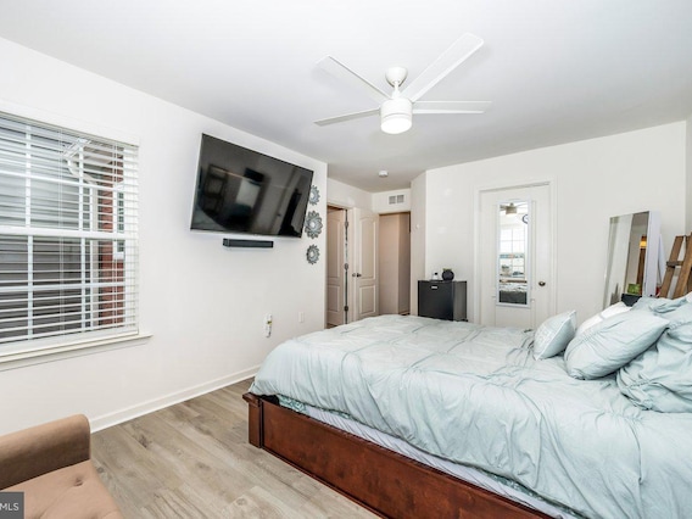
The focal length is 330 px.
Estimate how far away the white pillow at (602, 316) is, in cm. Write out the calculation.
Opposite edges: (574, 335), (630, 307)
Physical size ≈ 36.5 cm
Apparent size = √((630 - 574)² + (335 - 307)²) = 63 px
Distance = focal length · physical size / apparent size = 330 · 36.5 / 63 = 191.2 cm
